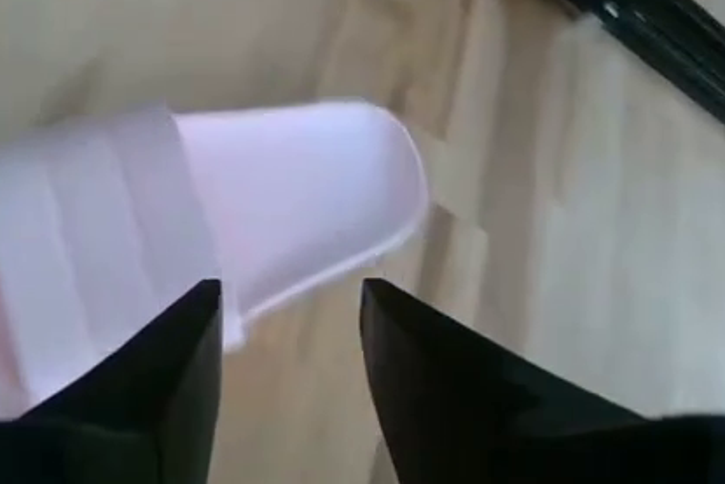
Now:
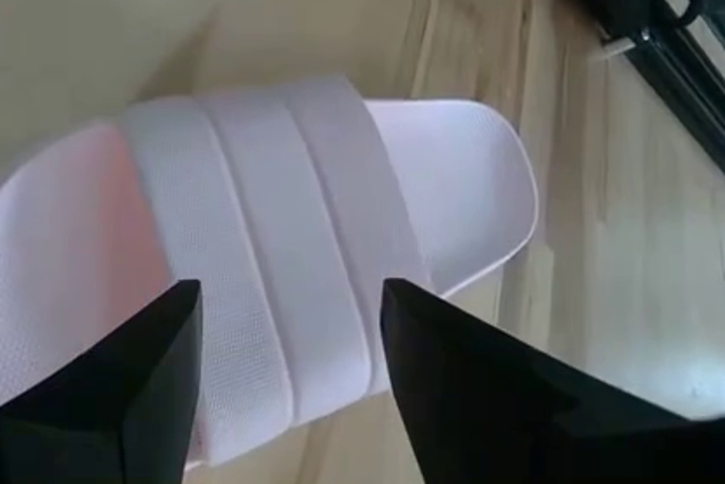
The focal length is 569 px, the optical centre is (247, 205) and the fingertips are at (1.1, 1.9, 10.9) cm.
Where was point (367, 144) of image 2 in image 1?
[174, 163]
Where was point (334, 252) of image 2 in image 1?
[139, 257]
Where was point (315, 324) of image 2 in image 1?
[120, 317]
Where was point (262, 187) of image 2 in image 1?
[80, 206]
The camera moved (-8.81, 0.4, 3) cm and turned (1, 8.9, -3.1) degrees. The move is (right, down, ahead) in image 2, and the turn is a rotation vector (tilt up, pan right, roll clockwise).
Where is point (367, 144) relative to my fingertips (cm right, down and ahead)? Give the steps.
Match in image 1: (174, 163)
Lens distortion: small
With the camera's turn undone = (174, 163) rotated by (-1, -8.9, 3.1) degrees = (84, 165)
Shift in x = 84 − 367 = -283 px
Pixels from centre = 84 − 247 = -163 px
Depth = (focal length × move right − pixels from centre × move ahead) / shift = (569 × (-8.81) − (-163) × 3) / (-283) = (-5012.89 − (-489)) / (-283) = -4523.89 / (-283) = 16.0 cm
Right of the camera = (x − centre x) × depth / focal length = (367 − 247) × 16.0 / 569 = 3.4 cm
Down from the camera = (y − centre y) × depth / focal length = (144 − 205) × 16.0 / 569 = -1.7 cm
From the fingertips = (right, down, depth) − fingertips = (3.4, -1.7, 16.0) − (1.1, 1.9, 10.9) = (2.3, -3.6, 5.1) cm
If I closed now, would that point be between the fingertips? no
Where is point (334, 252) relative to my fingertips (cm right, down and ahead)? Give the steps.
Match in image 1: (139, 257)
Lens distortion: small
With the camera's turn undone = (139, 257) rotated by (-1, -8.9, 3.1) degrees = (41, 261)
Shift in x = 41 − 334 = -293 px
Pixels from centre = 41 − 247 = -206 px
Depth = (focal length × move right − pixels from centre × move ahead) / shift = (569 × (-8.81) − (-206) × 3) / (-293) = (-5012.89 − (-618)) / (-293) = -4394.89 / (-293) = 15.0 cm
Right of the camera = (x − centre x) × depth / focal length = (334 − 247) × 15.0 / 569 = 2.3 cm
Down from the camera = (y − centre y) × depth / focal length = (252 − 205) × 15.0 / 569 = 1.2 cm
From the fingertips = (right, down, depth) − fingertips = (2.3, 1.2, 15.0) − (1.1, 1.9, 10.9) = (1.2, -0.7, 4.1) cm
If I closed now, would that point be between the fingertips? no
